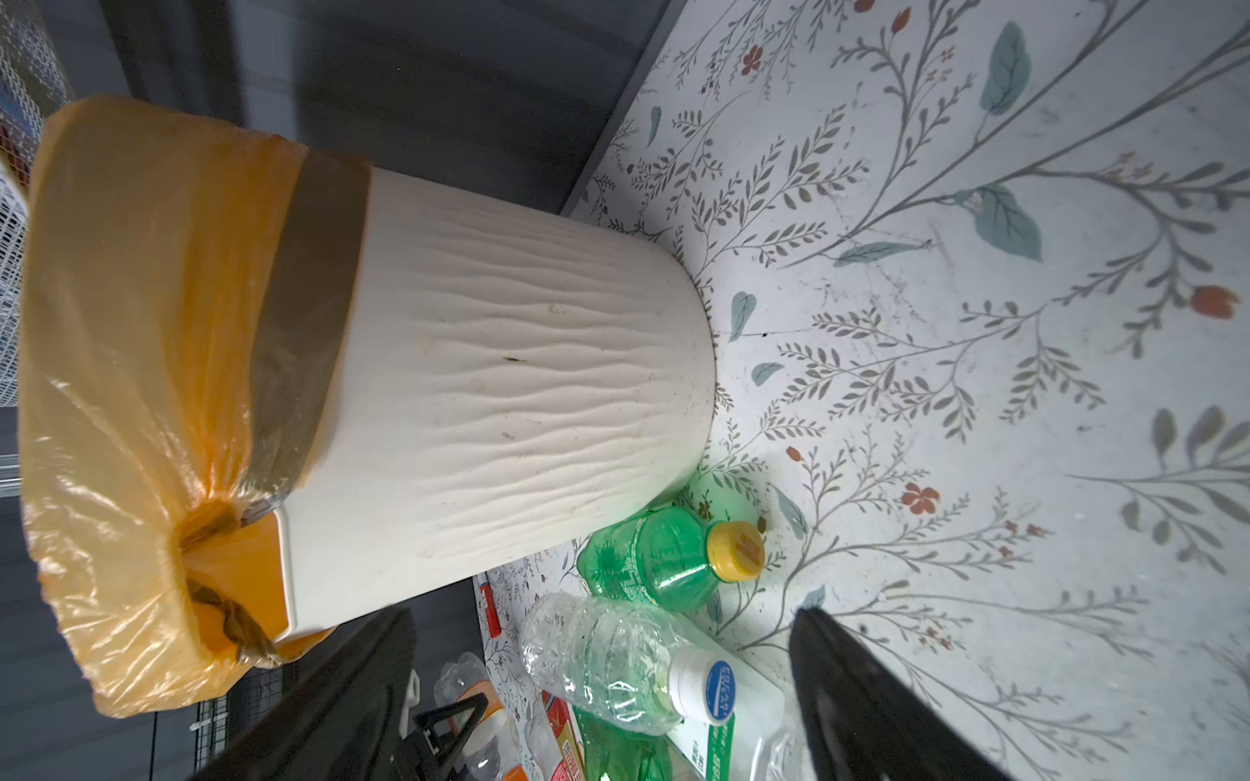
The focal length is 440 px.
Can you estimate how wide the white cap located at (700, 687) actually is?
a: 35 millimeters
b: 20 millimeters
a
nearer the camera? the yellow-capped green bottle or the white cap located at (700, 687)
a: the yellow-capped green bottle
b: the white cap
b
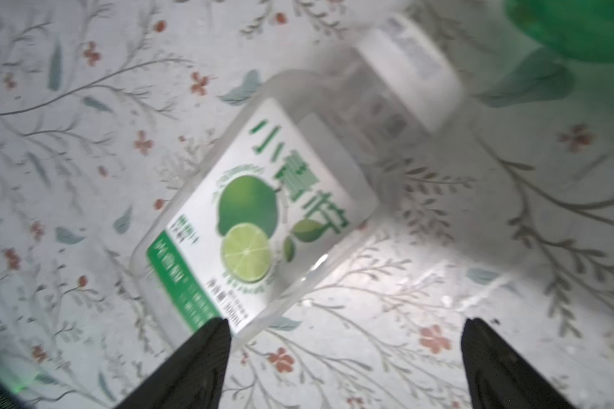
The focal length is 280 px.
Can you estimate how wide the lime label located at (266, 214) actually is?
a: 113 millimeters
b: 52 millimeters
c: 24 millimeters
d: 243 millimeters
b
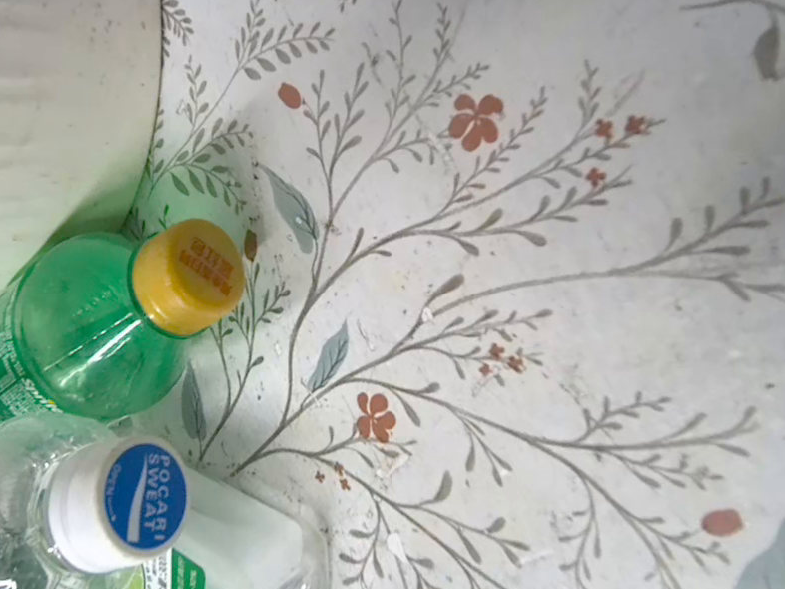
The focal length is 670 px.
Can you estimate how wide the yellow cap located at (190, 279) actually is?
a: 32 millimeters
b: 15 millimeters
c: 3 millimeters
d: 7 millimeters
a
